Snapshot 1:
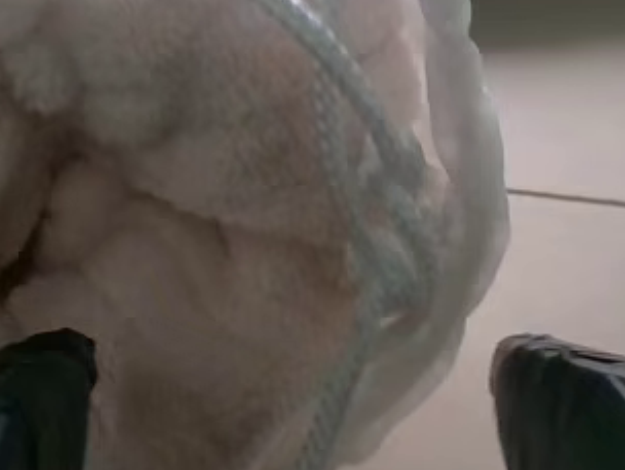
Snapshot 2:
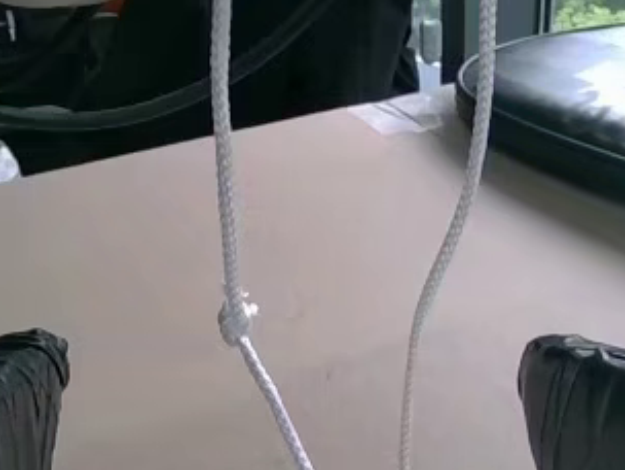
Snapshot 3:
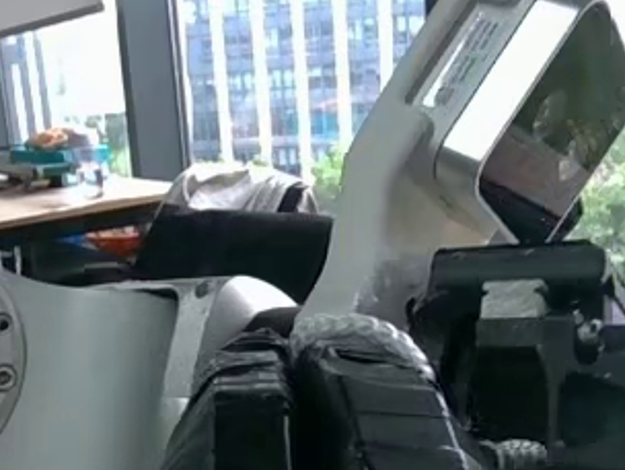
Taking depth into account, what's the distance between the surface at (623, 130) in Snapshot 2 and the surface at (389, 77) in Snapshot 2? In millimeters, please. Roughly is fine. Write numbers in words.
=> four hundred three millimetres
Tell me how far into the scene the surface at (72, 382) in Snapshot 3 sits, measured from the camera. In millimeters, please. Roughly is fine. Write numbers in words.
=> one hundred sixty-nine millimetres
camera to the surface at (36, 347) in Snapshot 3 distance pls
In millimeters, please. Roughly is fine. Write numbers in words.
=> one hundred seventy millimetres
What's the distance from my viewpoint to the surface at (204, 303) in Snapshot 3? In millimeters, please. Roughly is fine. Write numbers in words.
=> one hundred seventy millimetres
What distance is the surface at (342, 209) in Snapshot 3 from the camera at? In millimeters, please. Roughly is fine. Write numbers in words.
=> one hundred forty-six millimetres
